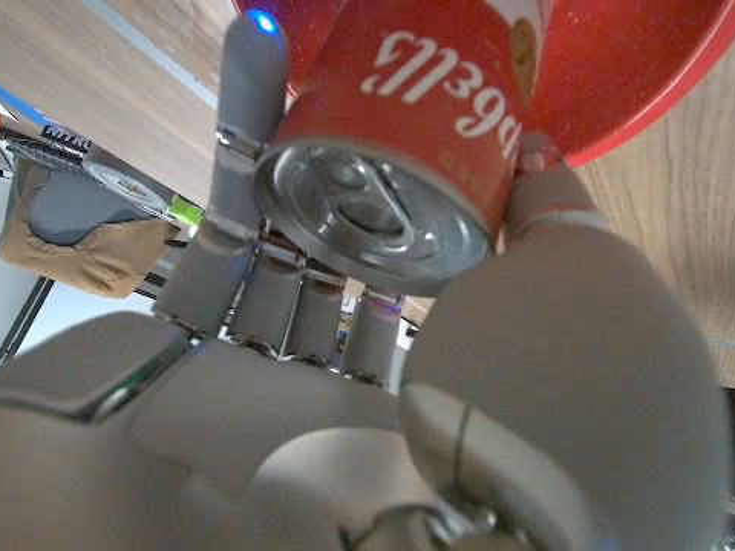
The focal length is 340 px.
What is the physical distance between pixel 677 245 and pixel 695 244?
0.010 m

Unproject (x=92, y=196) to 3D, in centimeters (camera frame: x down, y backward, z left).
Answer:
(-26.5, -125.6, 100.6)

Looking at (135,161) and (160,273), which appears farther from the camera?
(160,273)

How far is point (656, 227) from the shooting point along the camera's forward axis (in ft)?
0.826

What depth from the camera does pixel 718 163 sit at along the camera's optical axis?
190 mm

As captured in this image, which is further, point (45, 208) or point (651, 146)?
point (45, 208)

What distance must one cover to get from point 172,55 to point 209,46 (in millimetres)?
40

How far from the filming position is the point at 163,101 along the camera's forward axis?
304 millimetres

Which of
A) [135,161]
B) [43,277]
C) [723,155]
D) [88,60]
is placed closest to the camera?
[723,155]

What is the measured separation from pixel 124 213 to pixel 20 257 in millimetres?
345

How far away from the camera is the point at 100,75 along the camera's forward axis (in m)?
0.296

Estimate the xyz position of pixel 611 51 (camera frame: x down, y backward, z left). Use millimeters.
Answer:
(-82, -136, -97)

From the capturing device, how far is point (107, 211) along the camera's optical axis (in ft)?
4.304

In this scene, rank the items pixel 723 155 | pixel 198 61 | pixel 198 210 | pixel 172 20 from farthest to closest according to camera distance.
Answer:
pixel 198 210, pixel 198 61, pixel 172 20, pixel 723 155

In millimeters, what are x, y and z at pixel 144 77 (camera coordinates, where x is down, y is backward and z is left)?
(-148, -280, 181)

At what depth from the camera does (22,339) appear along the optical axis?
143.1cm

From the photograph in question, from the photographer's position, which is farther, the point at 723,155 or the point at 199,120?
the point at 199,120

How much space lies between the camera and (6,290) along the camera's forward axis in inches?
64.50

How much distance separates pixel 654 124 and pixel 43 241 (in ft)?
5.507

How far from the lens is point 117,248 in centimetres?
137.5

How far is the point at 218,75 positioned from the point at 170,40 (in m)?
0.033

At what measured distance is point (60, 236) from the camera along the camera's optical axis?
124.5 centimetres

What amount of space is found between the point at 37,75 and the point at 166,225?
1.270m
